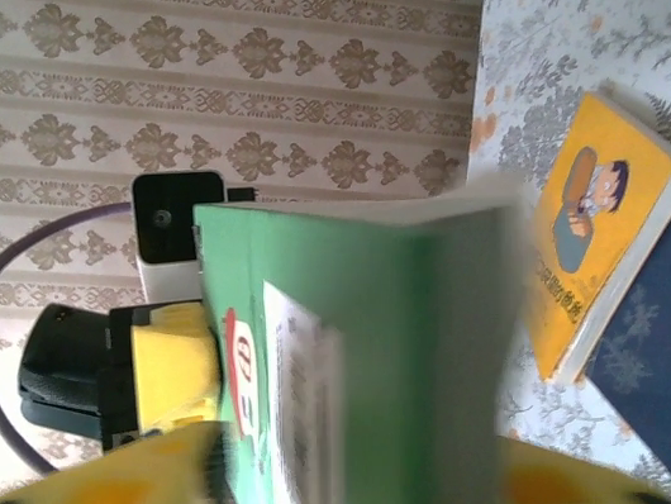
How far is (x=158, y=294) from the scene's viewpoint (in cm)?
22.4

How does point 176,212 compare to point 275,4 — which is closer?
point 176,212

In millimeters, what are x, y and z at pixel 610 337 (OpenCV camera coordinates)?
(209, 65, 381)

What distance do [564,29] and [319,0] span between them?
344 millimetres

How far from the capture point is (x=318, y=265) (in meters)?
0.068

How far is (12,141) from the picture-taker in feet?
2.081

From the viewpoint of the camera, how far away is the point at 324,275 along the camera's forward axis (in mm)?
66

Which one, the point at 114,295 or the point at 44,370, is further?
the point at 114,295

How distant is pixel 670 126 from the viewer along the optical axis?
351mm

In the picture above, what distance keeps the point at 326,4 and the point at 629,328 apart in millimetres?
560

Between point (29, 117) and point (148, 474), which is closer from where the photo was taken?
point (148, 474)

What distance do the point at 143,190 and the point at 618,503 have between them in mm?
204

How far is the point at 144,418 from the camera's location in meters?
0.151

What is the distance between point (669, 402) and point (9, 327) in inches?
29.25

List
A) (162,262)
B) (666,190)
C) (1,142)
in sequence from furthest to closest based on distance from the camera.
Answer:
(1,142)
(666,190)
(162,262)

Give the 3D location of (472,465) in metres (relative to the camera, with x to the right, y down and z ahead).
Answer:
(0.015, 0.023, 0.053)

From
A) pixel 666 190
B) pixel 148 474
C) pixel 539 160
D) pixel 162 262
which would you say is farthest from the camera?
pixel 539 160

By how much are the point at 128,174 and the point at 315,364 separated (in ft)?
2.188

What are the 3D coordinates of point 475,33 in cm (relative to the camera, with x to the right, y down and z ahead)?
(20.3, -31.8, 72.4)

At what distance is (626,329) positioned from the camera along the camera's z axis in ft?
1.204

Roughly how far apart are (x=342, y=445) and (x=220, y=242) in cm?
7.9

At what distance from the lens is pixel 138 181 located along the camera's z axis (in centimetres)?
21.5

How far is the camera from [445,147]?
28.92 inches
